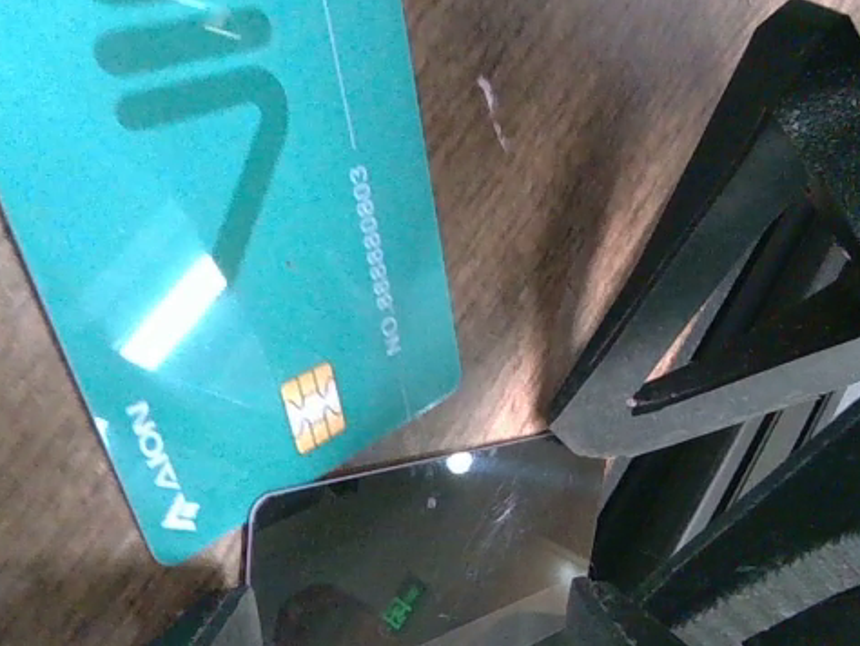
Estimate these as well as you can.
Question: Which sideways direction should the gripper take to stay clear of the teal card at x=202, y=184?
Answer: right

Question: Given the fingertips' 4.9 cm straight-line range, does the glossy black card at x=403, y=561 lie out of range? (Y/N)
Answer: N

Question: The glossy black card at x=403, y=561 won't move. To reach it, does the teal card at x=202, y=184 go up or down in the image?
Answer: down

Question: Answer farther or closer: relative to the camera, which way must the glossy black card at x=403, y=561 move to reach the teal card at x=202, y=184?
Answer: closer

